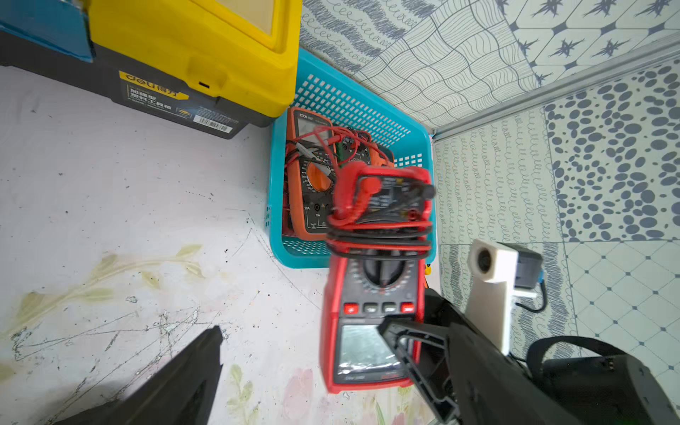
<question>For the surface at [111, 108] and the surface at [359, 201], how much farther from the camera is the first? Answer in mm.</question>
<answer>94 mm more distance.</answer>
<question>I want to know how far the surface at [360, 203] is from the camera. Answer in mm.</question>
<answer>It's roughly 170 mm from the lens.</answer>
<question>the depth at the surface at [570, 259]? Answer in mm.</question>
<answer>529 mm from the camera.</answer>
